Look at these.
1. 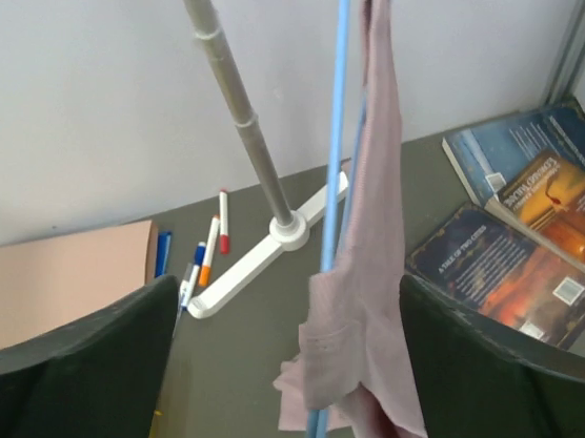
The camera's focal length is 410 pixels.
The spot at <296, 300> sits 58.0 cm from the camera.
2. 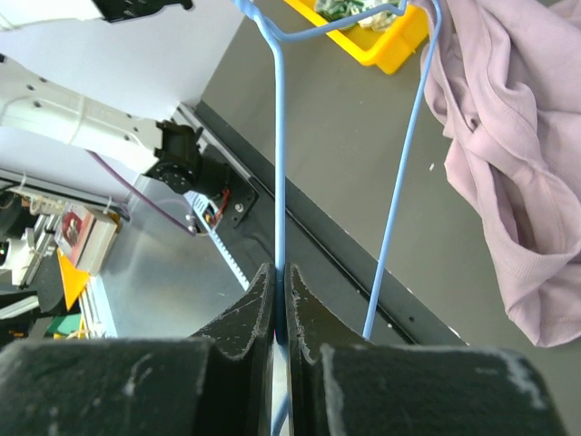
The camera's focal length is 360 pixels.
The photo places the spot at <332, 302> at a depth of 43.0 cm.
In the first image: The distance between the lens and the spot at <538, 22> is 55.3 cm.
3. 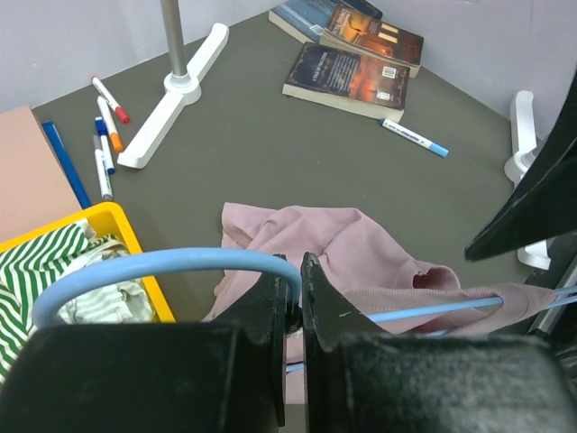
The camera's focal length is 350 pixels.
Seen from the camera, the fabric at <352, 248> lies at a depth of 43.4 cm.
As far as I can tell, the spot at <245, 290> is 38.7 cm from the camera.
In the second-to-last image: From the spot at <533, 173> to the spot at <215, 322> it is 30.0 cm.
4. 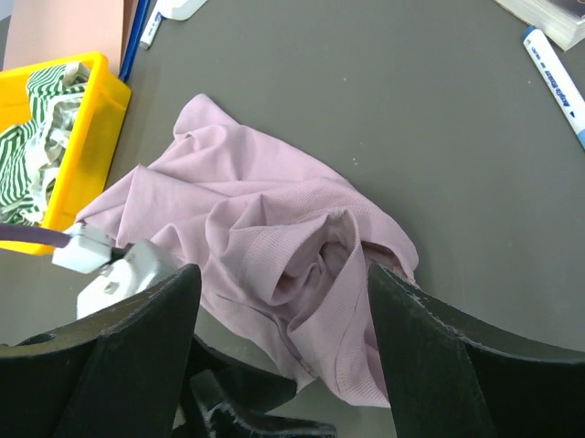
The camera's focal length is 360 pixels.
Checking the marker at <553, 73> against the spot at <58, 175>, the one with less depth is the marker at <553, 73>.
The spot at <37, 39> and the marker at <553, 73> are 71.4 cm apart.
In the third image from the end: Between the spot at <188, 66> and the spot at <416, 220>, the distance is 64.0 cm.
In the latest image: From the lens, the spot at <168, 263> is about 15.9 cm away.
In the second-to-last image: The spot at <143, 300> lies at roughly 36.1 cm from the camera.
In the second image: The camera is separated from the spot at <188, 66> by 78.6 cm.
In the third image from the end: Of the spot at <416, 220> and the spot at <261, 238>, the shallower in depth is the spot at <416, 220>.
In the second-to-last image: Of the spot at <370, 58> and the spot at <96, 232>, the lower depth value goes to the spot at <96, 232>.
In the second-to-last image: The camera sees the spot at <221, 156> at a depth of 54.0 cm.
